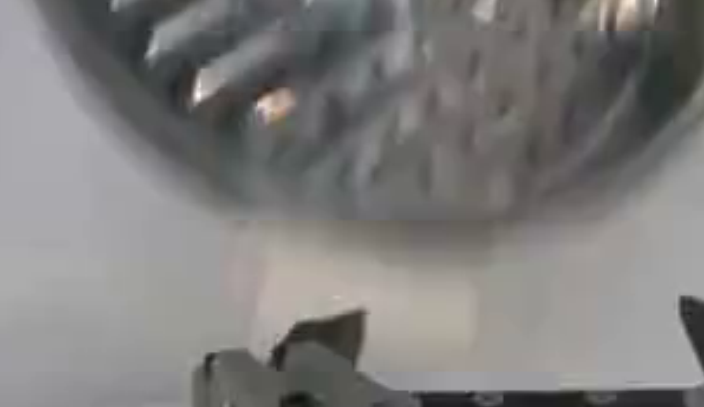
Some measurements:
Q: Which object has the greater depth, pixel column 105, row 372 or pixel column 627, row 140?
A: Pixel column 105, row 372
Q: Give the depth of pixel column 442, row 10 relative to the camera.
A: About 33.3 centimeters
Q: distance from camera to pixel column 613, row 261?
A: About 50.7 centimeters
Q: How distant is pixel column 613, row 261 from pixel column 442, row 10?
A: About 25.4 centimeters
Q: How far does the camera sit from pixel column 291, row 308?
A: About 46.6 centimeters
